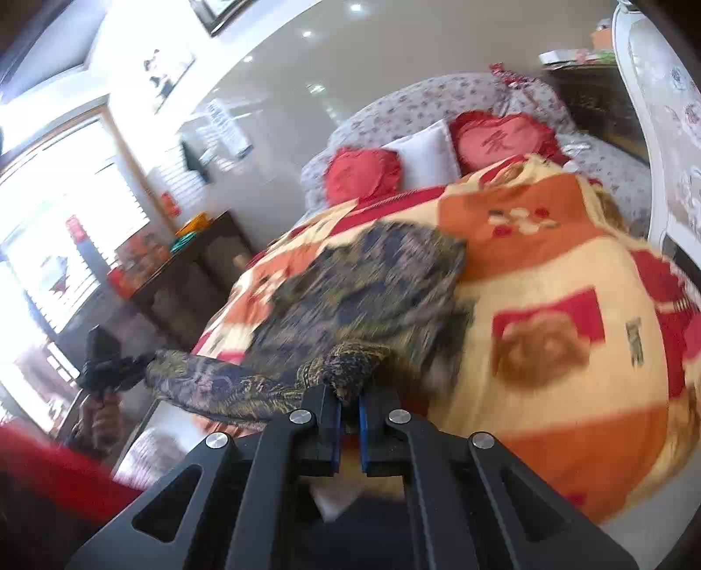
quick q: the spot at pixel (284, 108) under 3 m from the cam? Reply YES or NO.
YES

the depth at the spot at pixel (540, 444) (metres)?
Roughly 0.182 m.

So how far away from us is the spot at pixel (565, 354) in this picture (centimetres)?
About 22.7 cm from the camera.

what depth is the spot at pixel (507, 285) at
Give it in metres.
About 0.355 m.

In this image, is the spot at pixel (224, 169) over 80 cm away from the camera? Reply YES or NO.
YES

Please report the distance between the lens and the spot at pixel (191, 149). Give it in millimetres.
1692 mm or so.

